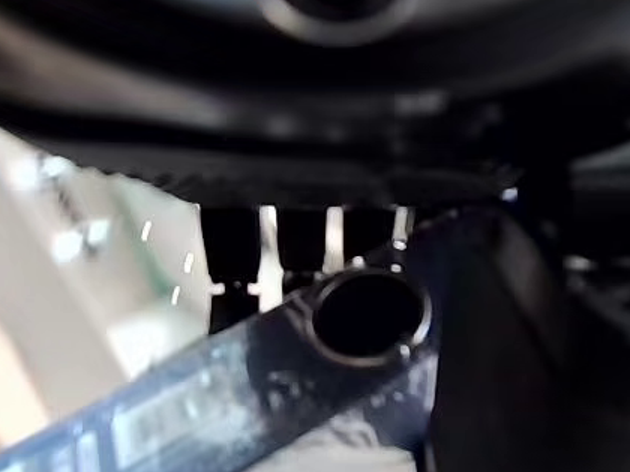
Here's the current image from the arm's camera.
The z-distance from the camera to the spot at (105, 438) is 3 in.
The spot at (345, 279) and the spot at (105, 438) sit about 2 in from each other.
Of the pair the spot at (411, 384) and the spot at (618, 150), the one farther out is the spot at (411, 384).
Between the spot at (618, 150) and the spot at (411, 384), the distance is 2 in.
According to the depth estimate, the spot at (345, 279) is 3 in from the camera.
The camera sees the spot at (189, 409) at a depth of 3 in.
